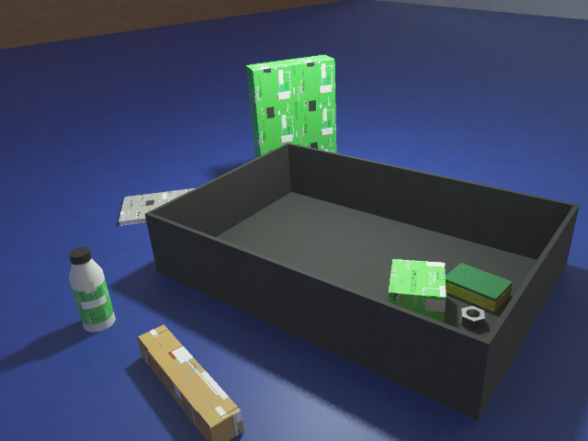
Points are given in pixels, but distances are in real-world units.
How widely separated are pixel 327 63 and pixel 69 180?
73.5cm

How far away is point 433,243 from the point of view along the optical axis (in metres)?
1.010

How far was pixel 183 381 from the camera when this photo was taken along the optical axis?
0.686 meters

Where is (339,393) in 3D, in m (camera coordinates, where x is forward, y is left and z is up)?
(0.702, -0.059, -0.226)

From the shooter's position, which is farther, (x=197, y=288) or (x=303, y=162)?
(x=303, y=162)

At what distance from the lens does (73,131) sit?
1.763 meters

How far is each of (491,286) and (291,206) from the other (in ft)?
1.588

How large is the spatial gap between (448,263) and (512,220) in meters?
0.133

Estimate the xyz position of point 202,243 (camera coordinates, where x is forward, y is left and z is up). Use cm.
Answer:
(86.0, 14.6, -3.7)

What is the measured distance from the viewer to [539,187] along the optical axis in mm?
1199

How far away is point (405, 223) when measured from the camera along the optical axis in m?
1.085

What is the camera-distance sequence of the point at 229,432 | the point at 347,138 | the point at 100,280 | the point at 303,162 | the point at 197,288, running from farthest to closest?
the point at 347,138 → the point at 303,162 → the point at 197,288 → the point at 100,280 → the point at 229,432

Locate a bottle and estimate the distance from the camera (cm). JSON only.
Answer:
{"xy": [90, 291], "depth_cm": 81.0}

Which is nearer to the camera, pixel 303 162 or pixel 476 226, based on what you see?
pixel 476 226

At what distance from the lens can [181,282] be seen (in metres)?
0.950

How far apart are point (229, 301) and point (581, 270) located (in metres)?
0.595

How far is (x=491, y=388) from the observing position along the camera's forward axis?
665mm

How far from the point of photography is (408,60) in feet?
7.892
